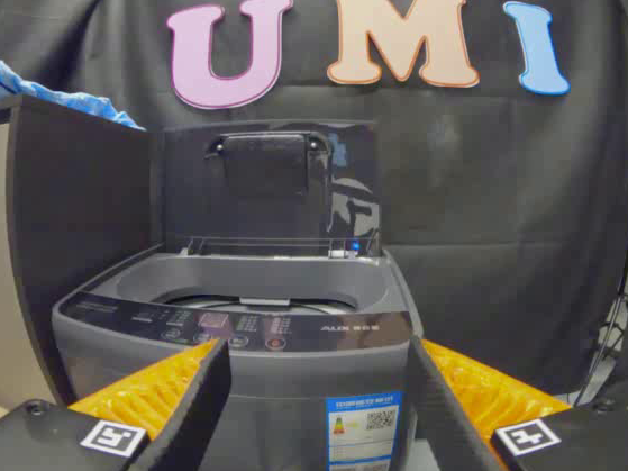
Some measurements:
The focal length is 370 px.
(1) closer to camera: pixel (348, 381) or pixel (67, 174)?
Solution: Pixel (348, 381)
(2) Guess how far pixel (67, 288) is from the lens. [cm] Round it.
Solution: About 34 centimetres
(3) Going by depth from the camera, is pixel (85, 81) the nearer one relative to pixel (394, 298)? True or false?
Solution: False
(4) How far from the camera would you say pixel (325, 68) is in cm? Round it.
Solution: About 68 centimetres
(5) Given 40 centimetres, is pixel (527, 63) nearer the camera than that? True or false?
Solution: False
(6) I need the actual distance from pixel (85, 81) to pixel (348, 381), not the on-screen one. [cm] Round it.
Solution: About 93 centimetres
